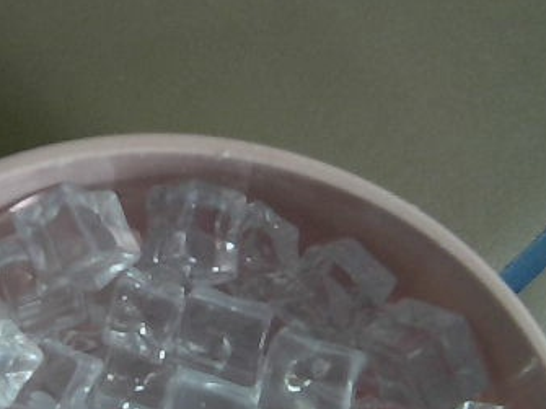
depth from camera for the surface at (x=217, y=67)
[metres]
0.249
what depth is the surface at (x=378, y=336) at
[metres]
0.203
If I'm looking through this camera, how far away is the surface at (x=453, y=387) in metres?
0.197
I want to know how far the surface at (x=453, y=387) is from the surface at (x=378, y=336). [metres]
0.022
depth of the surface at (x=225, y=408)
[metres]
0.199
Find the distance between the surface at (x=343, y=292) and the camera. [metres]
0.208
Tell me the distance between the camera and the surface at (x=391, y=181). [metres]
0.263
